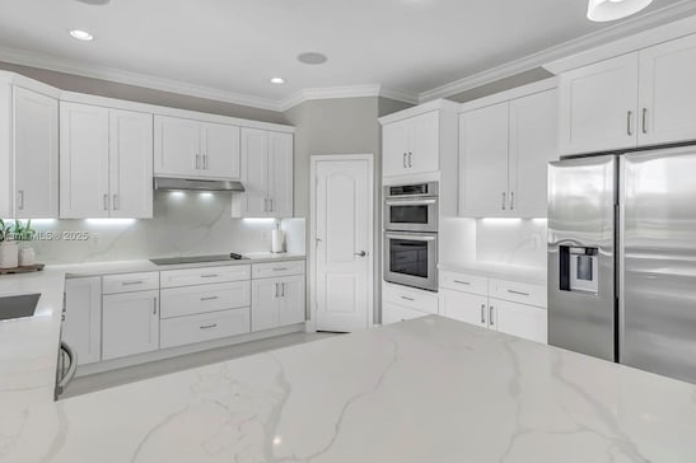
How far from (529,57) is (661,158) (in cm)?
174

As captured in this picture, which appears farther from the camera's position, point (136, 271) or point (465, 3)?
point (136, 271)

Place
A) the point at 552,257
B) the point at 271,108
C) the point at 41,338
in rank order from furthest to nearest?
the point at 271,108, the point at 552,257, the point at 41,338

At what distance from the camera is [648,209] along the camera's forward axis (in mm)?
2415

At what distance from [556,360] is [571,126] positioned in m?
2.23

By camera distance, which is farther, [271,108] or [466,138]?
[271,108]

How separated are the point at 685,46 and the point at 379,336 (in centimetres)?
245

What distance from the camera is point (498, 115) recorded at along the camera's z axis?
366cm

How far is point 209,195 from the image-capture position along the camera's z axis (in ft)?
14.8

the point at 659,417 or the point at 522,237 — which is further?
the point at 522,237

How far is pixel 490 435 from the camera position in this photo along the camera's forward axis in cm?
74

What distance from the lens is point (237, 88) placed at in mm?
4468

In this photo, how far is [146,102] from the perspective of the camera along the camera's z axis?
4111 mm

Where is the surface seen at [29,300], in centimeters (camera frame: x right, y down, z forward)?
(-180, 39, 226)

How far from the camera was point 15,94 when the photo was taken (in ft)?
9.73

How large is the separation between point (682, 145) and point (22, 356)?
3199 mm

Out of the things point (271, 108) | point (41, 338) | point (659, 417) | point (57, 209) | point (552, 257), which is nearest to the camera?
point (659, 417)

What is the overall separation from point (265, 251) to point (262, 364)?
392 cm

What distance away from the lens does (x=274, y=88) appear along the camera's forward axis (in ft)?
14.7

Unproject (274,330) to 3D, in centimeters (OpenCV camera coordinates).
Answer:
(-81, 108, 445)

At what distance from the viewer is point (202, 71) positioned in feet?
13.0

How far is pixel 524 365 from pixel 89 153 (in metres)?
3.80

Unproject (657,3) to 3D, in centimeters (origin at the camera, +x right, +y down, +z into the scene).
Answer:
(207, -153, 287)
